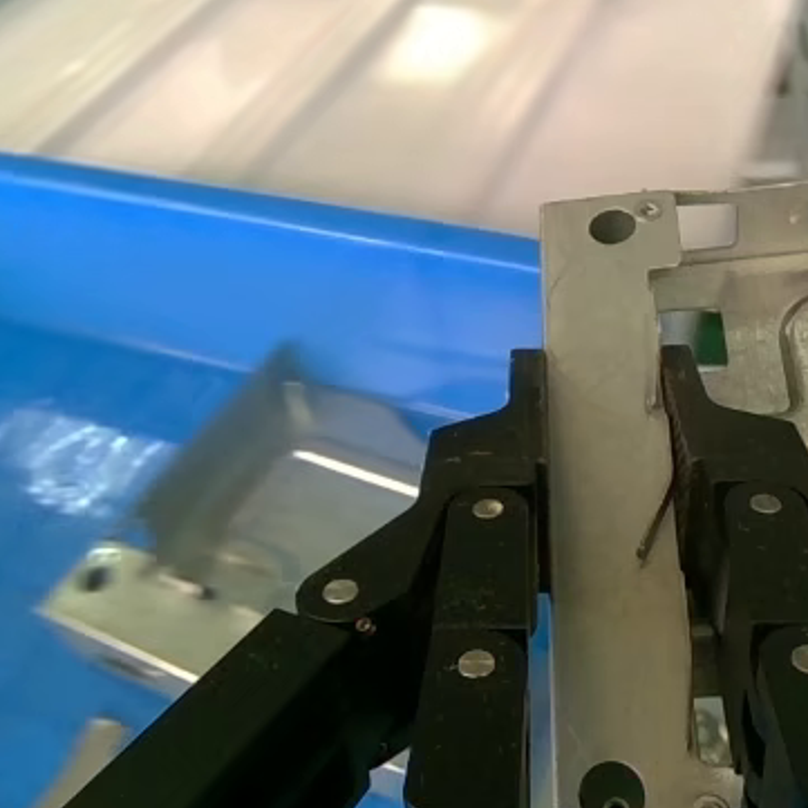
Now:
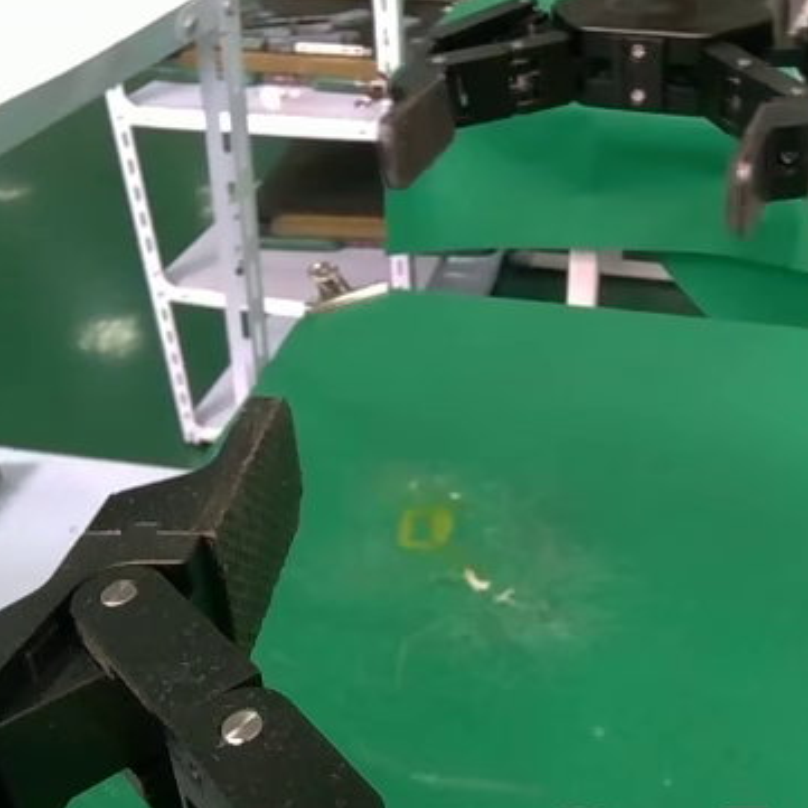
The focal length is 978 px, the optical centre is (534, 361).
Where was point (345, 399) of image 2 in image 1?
out of view
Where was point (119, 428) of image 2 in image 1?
hidden
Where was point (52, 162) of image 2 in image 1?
hidden
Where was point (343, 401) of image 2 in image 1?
out of view
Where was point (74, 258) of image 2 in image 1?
hidden
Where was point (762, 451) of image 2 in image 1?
out of view
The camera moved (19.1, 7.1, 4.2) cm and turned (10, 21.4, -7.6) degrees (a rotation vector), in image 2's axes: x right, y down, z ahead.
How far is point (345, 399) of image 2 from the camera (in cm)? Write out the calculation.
Same point in image 1: out of view, so can't triangulate
Depth ≈ 70.3 cm
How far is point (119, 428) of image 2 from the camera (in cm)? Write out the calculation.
Same point in image 1: hidden, so can't triangulate
Depth ≈ 200.4 cm
